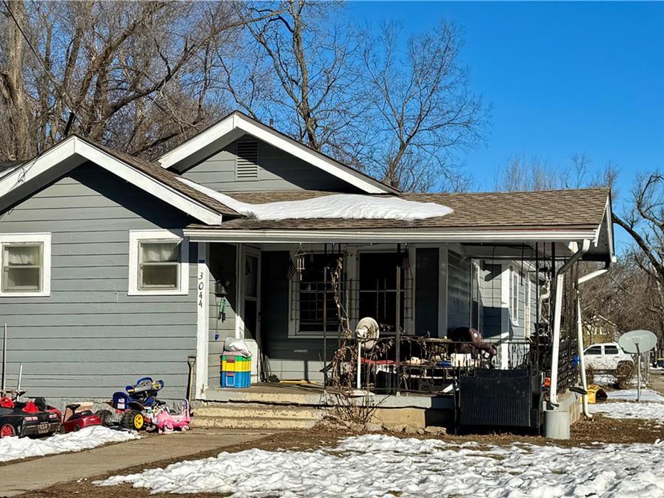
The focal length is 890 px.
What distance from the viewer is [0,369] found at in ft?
47.1

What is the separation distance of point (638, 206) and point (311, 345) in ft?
113

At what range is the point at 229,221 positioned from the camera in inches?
547

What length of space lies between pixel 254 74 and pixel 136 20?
20.5 feet

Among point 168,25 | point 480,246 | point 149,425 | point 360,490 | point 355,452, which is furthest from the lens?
point 168,25

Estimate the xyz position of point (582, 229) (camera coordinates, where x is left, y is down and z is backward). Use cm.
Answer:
(-337, -26, -1190)

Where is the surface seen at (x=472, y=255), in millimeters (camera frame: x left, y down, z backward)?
(-2762, 124, -17344)

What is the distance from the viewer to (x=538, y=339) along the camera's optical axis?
41.6 ft

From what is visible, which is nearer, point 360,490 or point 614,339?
point 360,490

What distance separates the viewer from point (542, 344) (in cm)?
1397

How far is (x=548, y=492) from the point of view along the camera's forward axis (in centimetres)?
781

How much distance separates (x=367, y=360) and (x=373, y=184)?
12.6 ft

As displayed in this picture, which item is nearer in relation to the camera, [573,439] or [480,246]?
[573,439]

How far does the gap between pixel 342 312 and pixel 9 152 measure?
1623cm

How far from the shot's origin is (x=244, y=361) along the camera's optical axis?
14219 millimetres

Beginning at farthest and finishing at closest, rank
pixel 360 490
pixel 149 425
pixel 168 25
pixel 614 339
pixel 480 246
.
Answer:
pixel 614 339 → pixel 168 25 → pixel 480 246 → pixel 149 425 → pixel 360 490

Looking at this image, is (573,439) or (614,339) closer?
(573,439)

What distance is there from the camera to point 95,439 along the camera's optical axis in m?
11.7

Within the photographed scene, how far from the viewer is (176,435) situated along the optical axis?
1258 cm

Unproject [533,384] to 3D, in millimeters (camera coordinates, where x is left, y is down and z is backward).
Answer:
(-2774, 1858, -12141)

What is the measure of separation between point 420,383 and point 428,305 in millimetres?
2074

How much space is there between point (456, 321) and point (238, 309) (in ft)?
13.1

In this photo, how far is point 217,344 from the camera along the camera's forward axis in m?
14.2
